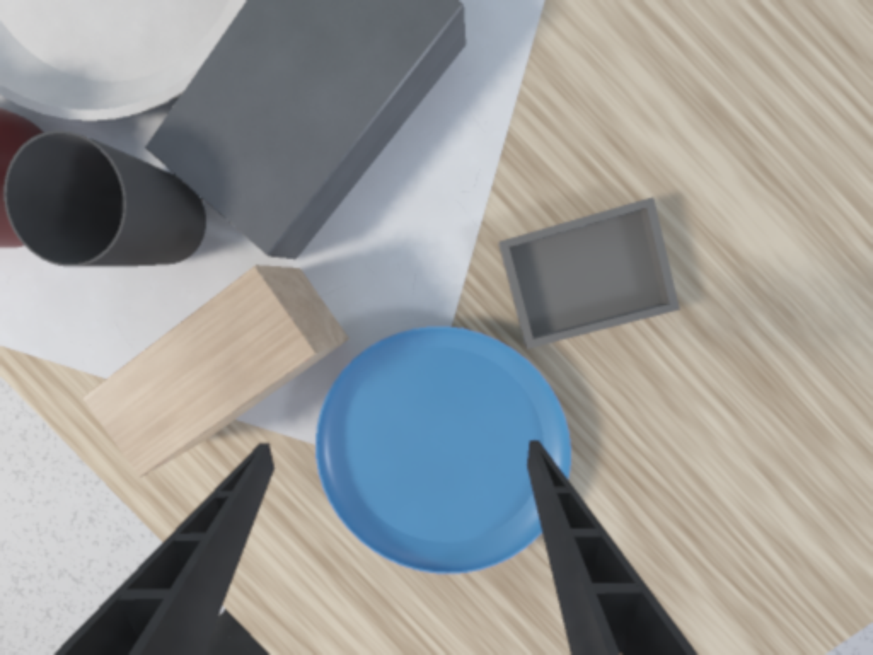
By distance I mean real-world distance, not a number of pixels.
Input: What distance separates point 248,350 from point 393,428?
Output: Approx. 8.9 cm
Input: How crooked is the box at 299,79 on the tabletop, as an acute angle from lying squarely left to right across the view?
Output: Approx. 49 degrees
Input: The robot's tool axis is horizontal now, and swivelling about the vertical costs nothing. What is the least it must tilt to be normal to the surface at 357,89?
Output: Approx. 90 degrees
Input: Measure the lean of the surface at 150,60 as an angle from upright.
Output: Approx. 90 degrees
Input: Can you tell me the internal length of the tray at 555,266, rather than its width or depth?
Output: Approx. 6.8 cm
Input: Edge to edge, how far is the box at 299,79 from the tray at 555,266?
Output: Approx. 7.8 cm
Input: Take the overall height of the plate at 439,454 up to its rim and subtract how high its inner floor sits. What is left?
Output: Approx. 1.0 cm
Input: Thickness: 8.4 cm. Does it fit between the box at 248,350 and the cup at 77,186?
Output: No
